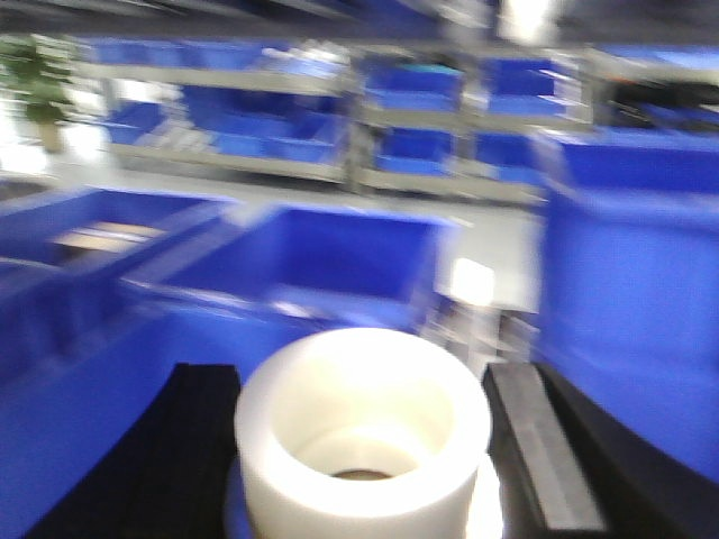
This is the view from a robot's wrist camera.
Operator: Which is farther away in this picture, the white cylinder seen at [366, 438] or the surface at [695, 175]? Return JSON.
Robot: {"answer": "surface at [695, 175]"}
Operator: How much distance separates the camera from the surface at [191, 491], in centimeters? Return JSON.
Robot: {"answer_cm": 8.4}
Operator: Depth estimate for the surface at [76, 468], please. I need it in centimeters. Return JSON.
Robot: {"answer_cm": 50.8}
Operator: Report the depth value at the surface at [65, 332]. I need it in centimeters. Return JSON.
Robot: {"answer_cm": 69.9}
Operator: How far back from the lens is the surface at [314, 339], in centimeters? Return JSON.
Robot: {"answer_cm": 12.5}
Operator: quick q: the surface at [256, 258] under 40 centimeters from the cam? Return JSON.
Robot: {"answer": false}
